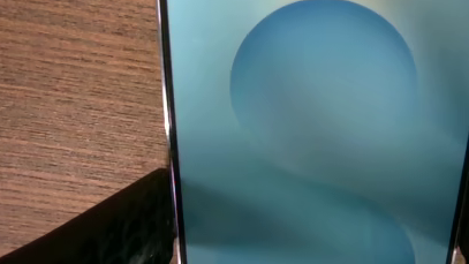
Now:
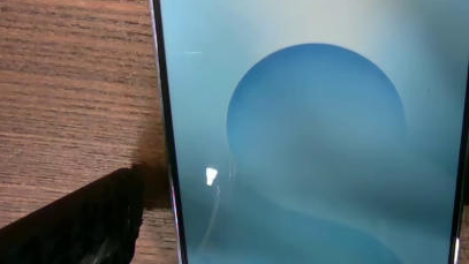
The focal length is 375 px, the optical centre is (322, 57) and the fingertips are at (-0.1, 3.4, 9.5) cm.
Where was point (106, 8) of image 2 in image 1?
out of view
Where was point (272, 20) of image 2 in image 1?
out of view
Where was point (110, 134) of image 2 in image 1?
[106, 89]
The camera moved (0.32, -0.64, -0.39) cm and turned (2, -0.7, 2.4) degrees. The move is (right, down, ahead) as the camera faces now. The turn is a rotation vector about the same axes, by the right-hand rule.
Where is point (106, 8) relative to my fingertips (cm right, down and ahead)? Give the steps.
Same point in image 1: out of view, so can't triangulate
Estimated depth ≈ 8.7 cm
Right of the camera = (x - centre x) * depth / focal length = (106 - 322) * 8.7 / 375 = -5.0 cm
Down from the camera = (y - centre y) * depth / focal length = (8 - 57) * 8.7 / 375 = -1.1 cm
From the fingertips = (right, down, depth) - fingertips = (-5.0, -1.1, 8.7) - (-0.1, 3.4, 9.5) = (-4.9, -4.5, -0.8) cm
Between the fingers? no
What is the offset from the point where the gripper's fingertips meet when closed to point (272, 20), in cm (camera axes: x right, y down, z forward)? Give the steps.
Same point in image 1: out of view, so can't triangulate
Estimated depth ≈ 8.4 cm
Right of the camera = (x - centre x) * depth / focal length = (272 - 322) * 8.4 / 375 = -1.1 cm
Down from the camera = (y - centre y) * depth / focal length = (20 - 57) * 8.4 / 375 = -0.8 cm
From the fingertips = (right, down, depth) - fingertips = (-1.1, -0.8, 8.4) - (-0.1, 3.4, 9.5) = (-1.0, -4.2, -1.1) cm
Between the fingers? no
